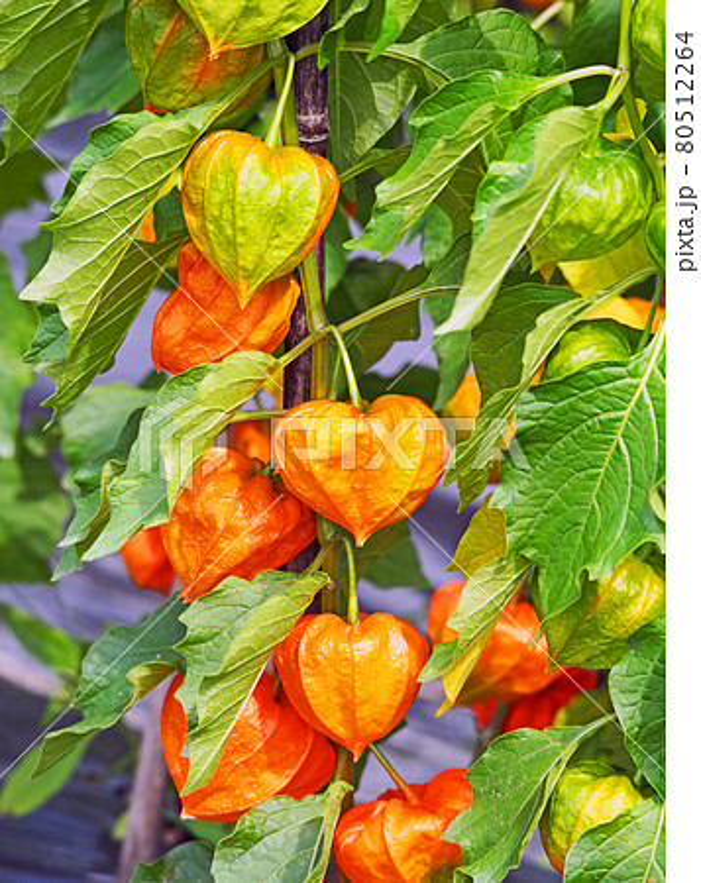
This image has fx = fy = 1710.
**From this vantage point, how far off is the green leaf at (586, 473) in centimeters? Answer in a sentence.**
From where the picture was taken, the green leaf at (586, 473) is about 47.4 centimeters away.

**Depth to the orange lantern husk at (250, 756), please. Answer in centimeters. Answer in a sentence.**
The orange lantern husk at (250, 756) has a depth from the camera of 52.6 centimeters.

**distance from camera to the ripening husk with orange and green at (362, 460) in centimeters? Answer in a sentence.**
The distance between the camera and the ripening husk with orange and green at (362, 460) comes out to 48.8 centimeters.

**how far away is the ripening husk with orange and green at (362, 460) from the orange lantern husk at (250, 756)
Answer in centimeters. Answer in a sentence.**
The orange lantern husk at (250, 756) and the ripening husk with orange and green at (362, 460) are 10.5 centimeters apart.

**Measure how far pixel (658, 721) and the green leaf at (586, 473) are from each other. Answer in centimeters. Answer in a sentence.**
The real-world distance between pixel (658, 721) and the green leaf at (586, 473) is approximately 7.7 centimeters.

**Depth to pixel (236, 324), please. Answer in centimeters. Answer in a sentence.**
Seen from the camera, pixel (236, 324) lies at a depth of 50.7 centimeters.

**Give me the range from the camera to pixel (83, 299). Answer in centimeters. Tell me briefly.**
The distance from the camera to pixel (83, 299) is 49.1 centimeters.

